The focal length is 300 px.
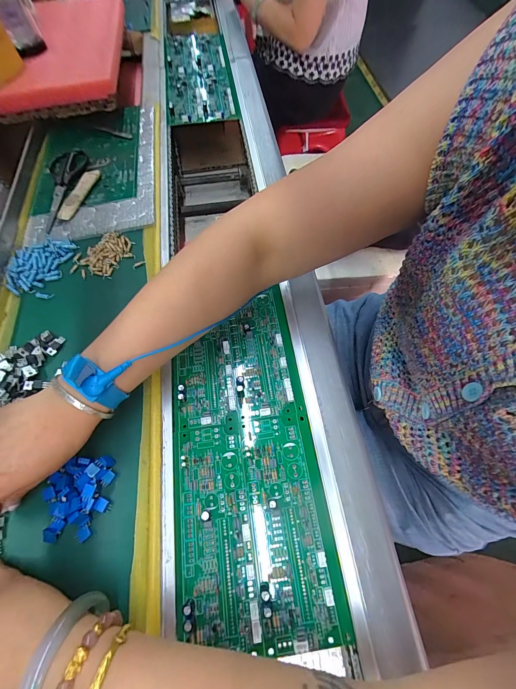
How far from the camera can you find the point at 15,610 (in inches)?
7.25

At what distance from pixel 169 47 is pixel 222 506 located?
88.1 centimetres

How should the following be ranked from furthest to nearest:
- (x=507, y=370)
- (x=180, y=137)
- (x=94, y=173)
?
(x=180, y=137), (x=94, y=173), (x=507, y=370)

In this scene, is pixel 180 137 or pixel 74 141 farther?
pixel 180 137

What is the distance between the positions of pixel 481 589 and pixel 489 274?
2.403 feet

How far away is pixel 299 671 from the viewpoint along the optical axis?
17.5cm

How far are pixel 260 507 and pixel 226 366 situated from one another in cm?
14.3

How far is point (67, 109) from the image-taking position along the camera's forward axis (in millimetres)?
483

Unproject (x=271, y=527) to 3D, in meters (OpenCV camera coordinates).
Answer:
(0.012, 0.163, 0.265)

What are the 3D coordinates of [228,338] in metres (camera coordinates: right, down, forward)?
(-0.035, -0.007, 0.348)

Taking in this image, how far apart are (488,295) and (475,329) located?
3.0cm

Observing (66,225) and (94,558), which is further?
(66,225)

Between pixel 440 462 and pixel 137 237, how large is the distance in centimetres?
43.6

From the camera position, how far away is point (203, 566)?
9.94 inches

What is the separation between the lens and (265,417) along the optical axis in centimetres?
30.8

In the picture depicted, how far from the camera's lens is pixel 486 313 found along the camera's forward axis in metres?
0.225

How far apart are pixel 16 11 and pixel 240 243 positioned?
630 mm

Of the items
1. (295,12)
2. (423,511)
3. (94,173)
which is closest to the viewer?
(423,511)

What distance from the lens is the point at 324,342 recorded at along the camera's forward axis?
1.105 ft

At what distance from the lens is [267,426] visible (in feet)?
0.998

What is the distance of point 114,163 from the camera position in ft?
1.507

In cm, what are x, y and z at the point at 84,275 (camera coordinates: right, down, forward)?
(-22.1, -8.8, 38.0)

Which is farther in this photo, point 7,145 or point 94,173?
point 7,145
